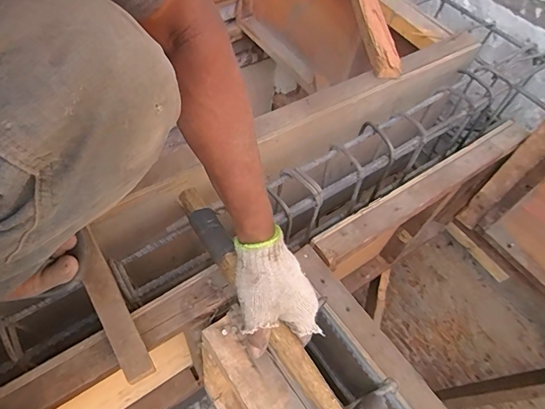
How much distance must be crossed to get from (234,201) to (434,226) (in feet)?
3.121

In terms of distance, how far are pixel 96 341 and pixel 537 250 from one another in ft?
3.294

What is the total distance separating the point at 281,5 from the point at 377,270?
3.150ft

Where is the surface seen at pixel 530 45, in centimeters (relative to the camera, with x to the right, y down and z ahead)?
(59.5, -36.8, 93.5)

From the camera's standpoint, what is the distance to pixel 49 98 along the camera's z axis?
187mm

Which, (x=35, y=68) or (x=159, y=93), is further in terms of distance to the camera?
(x=159, y=93)

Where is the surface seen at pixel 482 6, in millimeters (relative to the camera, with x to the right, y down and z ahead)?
(533, -506, 1020)

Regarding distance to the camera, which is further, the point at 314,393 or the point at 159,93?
the point at 314,393

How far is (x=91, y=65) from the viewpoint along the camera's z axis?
0.197 m

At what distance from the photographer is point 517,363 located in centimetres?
148.2

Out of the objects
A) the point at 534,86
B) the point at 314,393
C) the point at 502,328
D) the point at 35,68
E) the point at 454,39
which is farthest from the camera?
the point at 502,328

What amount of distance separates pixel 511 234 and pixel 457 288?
63.0 centimetres

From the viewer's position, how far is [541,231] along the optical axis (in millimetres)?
945

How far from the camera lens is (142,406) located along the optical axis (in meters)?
0.687

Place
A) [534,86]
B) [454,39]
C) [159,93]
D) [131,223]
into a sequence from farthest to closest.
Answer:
[534,86], [454,39], [131,223], [159,93]

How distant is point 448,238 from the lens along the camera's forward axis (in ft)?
4.907

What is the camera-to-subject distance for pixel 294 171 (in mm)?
646

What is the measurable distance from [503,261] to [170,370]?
0.880 metres

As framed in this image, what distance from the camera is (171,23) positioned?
1.074 ft

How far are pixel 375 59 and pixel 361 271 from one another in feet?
1.795

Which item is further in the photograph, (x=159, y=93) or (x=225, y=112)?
(x=225, y=112)

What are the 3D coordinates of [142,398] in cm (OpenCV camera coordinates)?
(-23.9, 35.8, 69.2)

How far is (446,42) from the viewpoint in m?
0.875
